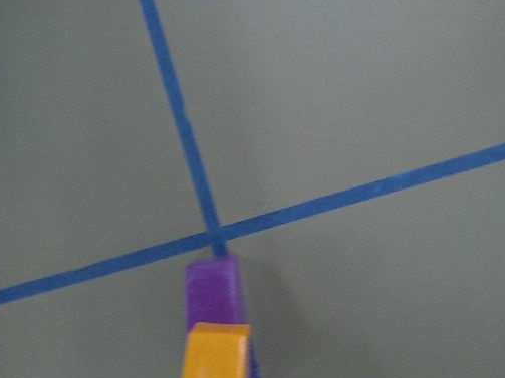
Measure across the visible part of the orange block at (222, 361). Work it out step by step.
True size ≈ 3.2 cm
Edge pixels: (185, 360), (248, 362)
Size in pixels = √((248 − 185)² + (362 − 360)²) = 63 px
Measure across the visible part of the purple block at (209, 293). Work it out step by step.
True size ≈ 3.3 cm
Edge pixels: (187, 296), (241, 289)
Size in pixels = √((241 − 187)² + (296 − 289)²) = 54 px
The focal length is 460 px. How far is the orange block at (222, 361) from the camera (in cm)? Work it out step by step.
Distance = focal length × true size / size in pixels = 460 × 3.2 / 63 = 23.4 cm
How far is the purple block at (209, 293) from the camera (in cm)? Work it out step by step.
Distance = focal length × true size / size in pixels = 460 × 3.3 / 54 = 28.1 cm
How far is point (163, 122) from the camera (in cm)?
31.0
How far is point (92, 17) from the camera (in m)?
0.318
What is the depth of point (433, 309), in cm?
28.8
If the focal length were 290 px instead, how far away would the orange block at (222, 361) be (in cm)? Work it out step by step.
Distance = focal length × true size / size in pixels = 290 × 3.2 / 63 = 14.7 cm
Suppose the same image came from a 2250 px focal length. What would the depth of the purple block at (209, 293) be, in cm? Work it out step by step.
Distance = focal length × true size / size in pixels = 2250 × 3.3 / 54 = 137.5 cm
